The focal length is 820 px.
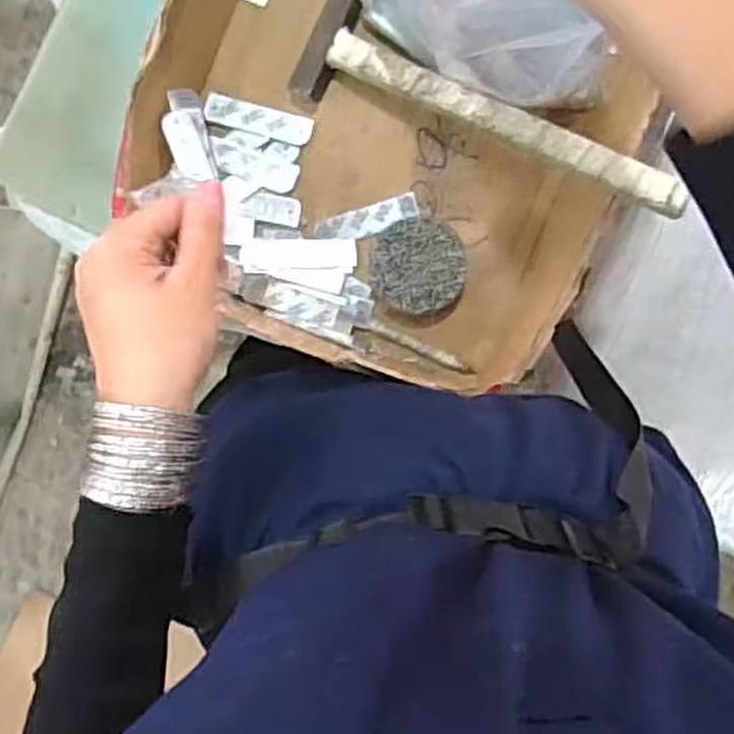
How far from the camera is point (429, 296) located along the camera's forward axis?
487mm

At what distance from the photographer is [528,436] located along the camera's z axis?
0.397 meters

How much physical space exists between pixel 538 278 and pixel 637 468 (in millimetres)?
129

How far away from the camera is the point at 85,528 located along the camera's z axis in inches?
14.30

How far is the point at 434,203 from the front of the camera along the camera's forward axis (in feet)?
1.635

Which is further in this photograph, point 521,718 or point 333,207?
point 333,207

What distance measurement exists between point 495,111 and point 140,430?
251 mm

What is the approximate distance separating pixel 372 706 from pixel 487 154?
361 millimetres

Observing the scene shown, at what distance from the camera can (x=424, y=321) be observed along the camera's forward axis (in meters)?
0.508

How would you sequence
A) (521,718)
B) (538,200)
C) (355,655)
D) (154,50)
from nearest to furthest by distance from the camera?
(521,718) < (355,655) < (154,50) < (538,200)

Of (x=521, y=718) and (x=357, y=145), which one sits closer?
(x=521, y=718)

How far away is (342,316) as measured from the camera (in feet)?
1.644

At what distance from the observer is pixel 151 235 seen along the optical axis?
1.193ft

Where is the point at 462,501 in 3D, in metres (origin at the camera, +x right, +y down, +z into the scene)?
(0.042, 0.058, 0.358)

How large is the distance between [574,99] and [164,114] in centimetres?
24.0

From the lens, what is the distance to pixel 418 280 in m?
0.488

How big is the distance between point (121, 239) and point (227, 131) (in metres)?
0.160

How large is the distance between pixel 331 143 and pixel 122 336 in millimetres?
205

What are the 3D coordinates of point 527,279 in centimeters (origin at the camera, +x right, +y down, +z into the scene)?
(9.9, -5.4, 49.5)

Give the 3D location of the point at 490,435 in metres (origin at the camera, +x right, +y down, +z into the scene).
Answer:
(0.059, 0.032, 0.390)

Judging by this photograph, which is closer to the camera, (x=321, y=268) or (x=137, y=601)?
(x=137, y=601)

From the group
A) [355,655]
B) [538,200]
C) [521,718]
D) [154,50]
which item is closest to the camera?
[521,718]

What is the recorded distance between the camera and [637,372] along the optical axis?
0.674 metres
